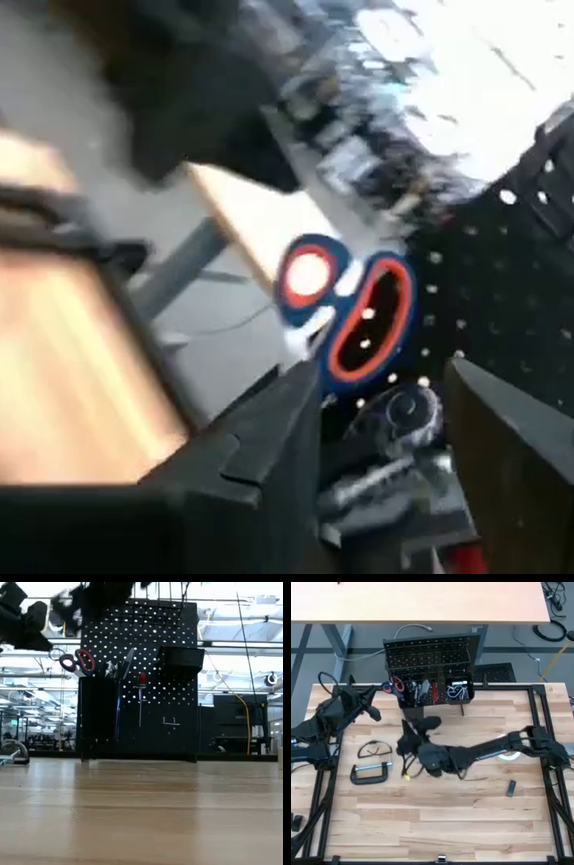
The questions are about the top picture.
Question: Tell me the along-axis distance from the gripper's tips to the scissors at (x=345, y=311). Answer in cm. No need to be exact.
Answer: 17 centimetres

